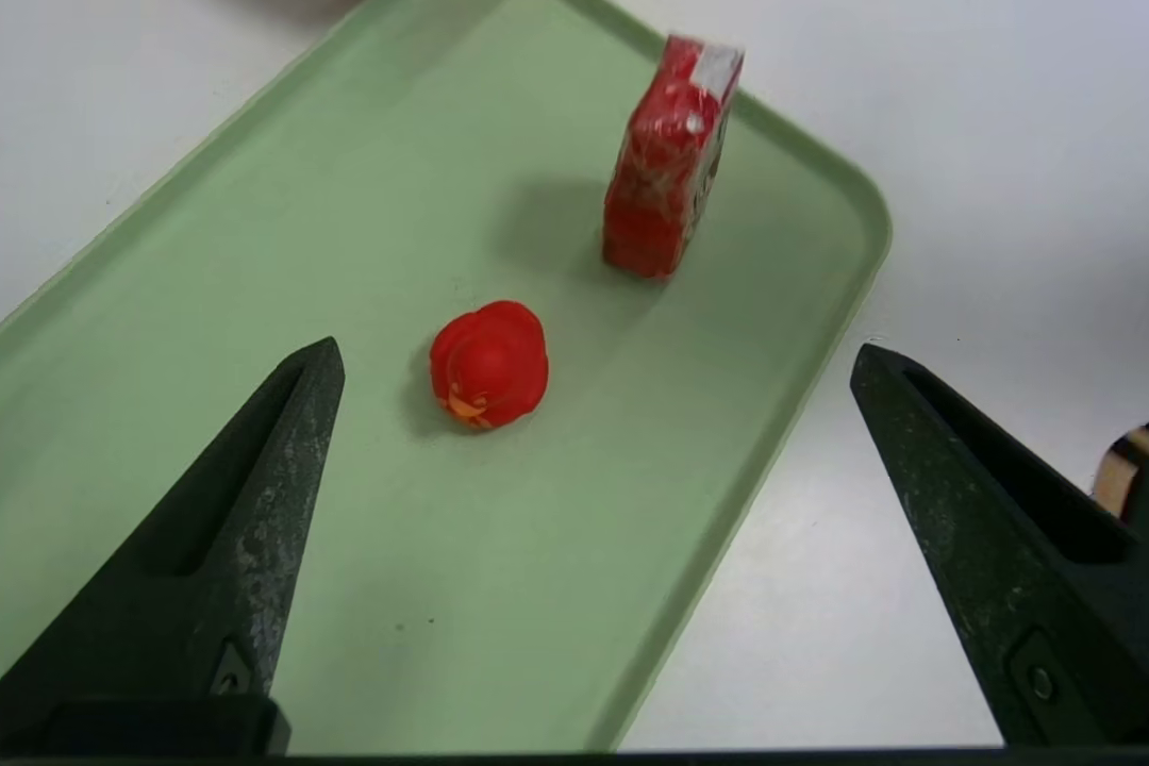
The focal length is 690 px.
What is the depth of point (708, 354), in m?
0.301
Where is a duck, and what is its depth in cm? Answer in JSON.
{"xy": [487, 365], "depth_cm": 24.1}
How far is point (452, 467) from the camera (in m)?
0.267
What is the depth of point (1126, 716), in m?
0.066
